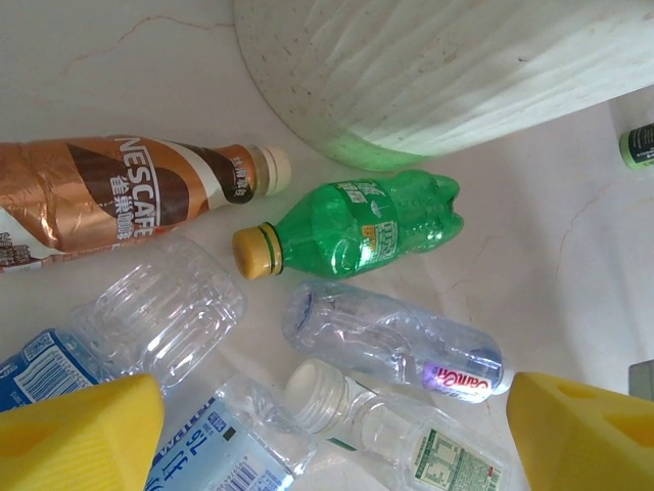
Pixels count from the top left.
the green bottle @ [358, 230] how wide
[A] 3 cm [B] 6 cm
B
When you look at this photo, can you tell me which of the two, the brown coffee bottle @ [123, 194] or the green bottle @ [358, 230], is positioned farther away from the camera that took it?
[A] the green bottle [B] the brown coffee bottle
A
